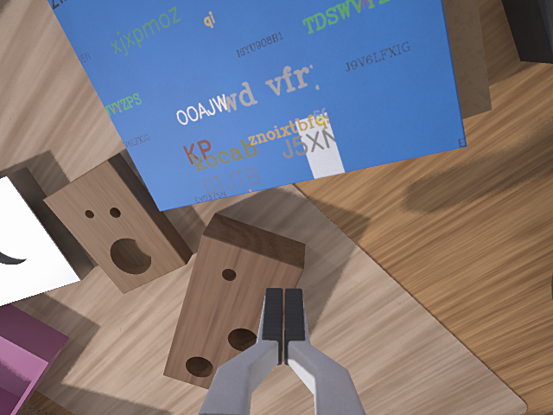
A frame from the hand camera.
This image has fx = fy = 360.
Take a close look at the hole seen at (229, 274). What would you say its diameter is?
about 0.008 m
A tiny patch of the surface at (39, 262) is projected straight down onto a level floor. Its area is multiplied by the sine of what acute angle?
about 90 deg
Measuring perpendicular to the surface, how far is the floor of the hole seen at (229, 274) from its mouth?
about 0.006 m
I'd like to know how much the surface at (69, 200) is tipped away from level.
about 0 deg
